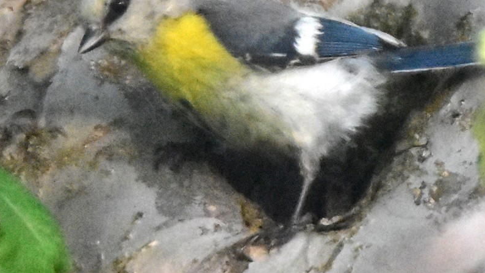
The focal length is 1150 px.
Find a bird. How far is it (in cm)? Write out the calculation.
Pixel: (251, 61)
Endpoints: (81, 8), (473, 64)
Apparent span = sqrt((473 - 81)^2 + (64 - 8)^2) = 396 px
Real span: about 11.5 cm
Depth = focal length * real span / apparent span = 1150 * 11.5 / 396 = 33.4 cm
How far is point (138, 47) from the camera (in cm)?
33.6
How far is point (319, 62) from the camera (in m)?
0.339
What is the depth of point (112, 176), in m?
0.305
